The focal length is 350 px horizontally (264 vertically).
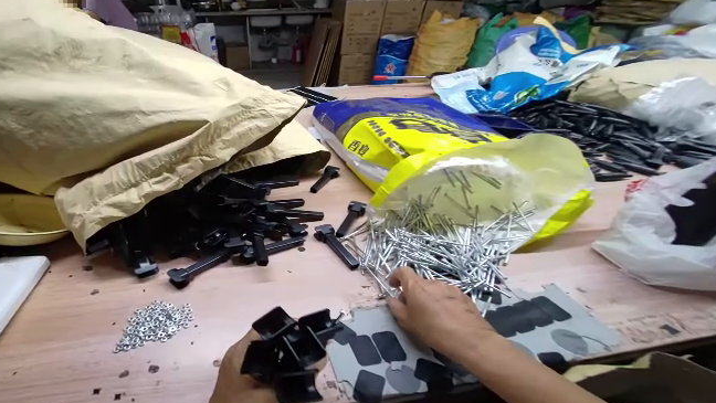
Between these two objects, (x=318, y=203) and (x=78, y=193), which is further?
(x=318, y=203)

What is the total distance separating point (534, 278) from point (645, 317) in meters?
0.12

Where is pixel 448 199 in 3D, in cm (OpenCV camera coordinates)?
(15.7, -0.7, 70.3)

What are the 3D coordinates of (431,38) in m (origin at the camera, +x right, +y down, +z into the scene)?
(0.419, -1.305, 2.173)

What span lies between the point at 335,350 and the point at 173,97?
44.3 centimetres

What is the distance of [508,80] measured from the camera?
1.21m

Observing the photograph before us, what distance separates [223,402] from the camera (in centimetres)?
25.8

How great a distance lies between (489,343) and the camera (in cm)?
35.8

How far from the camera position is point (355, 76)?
109.02 inches

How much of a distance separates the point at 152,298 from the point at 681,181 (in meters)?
0.77

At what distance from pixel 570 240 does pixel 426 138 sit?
0.32 m

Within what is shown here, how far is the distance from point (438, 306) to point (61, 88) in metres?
0.55

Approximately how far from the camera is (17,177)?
1.326 feet

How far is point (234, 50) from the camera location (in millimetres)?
3245

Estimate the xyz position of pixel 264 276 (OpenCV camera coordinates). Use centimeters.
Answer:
(-13.2, 14.0, 48.1)

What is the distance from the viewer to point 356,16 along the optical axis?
2283 mm

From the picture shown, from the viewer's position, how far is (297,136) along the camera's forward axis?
0.67 meters

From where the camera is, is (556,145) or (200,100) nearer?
(200,100)

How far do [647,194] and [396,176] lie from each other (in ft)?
1.17

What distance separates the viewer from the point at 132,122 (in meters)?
0.37

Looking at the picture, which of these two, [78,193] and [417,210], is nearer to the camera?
[78,193]
